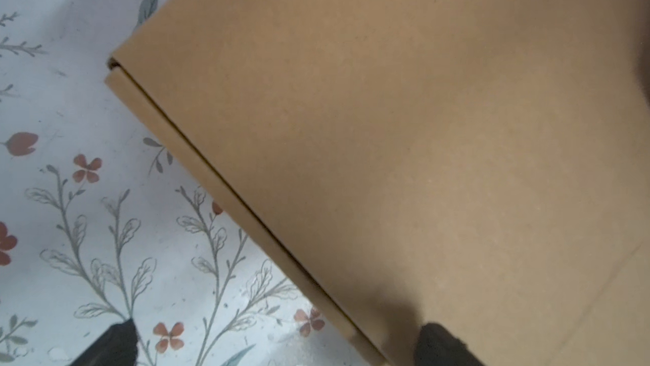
In the left-right direction, how far is the tan-brown cardboard paper box at (447, 10) from the fingers? Tell me briefly.
Looks like 5.1 centimeters right.
Q: Based on the wrist camera image, which vertical direction must the end effector shift to point directly at the tan-brown cardboard paper box at (447, 10)? Answer in a sentence.
That's a move up.
The tan-brown cardboard paper box at (447, 10): how far in front of the fingers, along the direction the hand points? Tell me briefly.
4.7 centimeters more.
